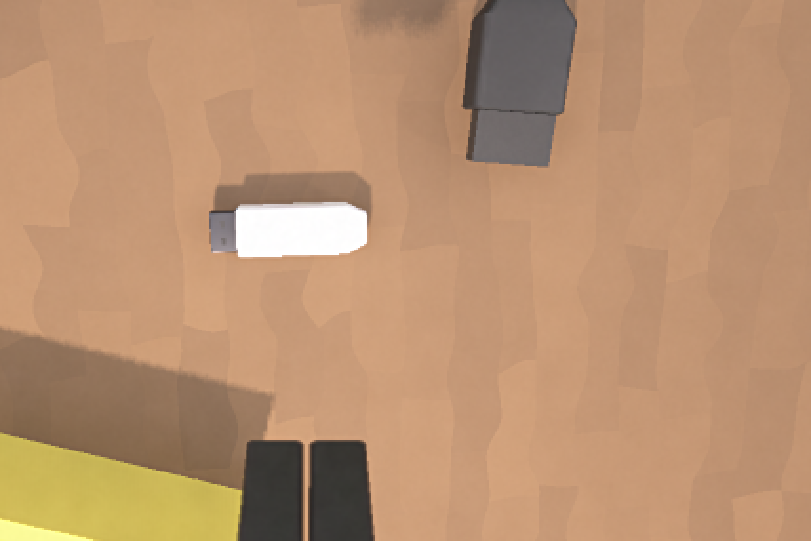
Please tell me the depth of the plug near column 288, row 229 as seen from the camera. 0.186 meters.
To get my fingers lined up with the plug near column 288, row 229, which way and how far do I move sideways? Left by 0.006 meters.
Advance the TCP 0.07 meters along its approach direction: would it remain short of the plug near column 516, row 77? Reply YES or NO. YES.
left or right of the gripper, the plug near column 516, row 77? Right.
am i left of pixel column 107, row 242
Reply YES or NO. NO.
